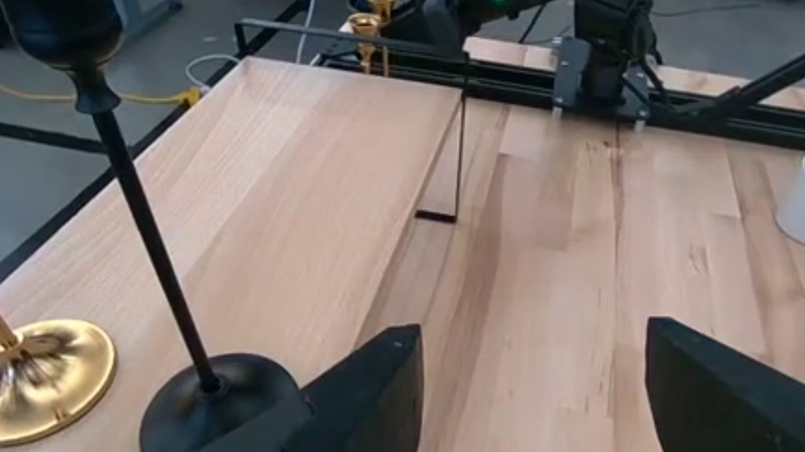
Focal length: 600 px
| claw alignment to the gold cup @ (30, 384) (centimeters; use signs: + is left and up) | (+21, -10) |
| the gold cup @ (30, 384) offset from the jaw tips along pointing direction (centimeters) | 13 |
